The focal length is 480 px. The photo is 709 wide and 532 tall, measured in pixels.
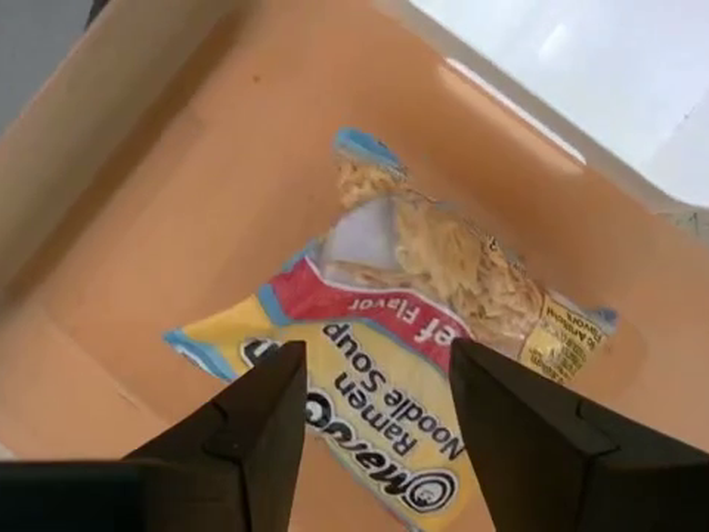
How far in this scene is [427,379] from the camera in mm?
165

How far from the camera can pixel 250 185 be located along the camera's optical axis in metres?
0.216

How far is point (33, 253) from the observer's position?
0.199 metres

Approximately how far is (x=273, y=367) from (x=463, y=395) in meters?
0.039

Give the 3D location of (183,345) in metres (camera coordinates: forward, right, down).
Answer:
(0.179, -0.065, 0.030)

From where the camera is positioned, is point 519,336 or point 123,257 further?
point 123,257

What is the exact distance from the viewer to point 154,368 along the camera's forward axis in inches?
8.34

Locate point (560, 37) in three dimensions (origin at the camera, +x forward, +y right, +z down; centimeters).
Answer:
(21.6, 9.1, -10.1)

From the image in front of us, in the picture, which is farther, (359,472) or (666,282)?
(666,282)

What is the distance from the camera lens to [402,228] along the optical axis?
0.172m

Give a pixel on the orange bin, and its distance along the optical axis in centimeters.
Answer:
(76, 253), 21.2 centimeters

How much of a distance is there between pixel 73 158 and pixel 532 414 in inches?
7.45

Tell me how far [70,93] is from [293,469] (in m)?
0.151

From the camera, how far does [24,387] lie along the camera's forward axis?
203 mm

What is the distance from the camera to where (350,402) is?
0.165m

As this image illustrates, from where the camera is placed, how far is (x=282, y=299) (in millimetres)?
173

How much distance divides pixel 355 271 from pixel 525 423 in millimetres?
104

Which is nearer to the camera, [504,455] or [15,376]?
[504,455]
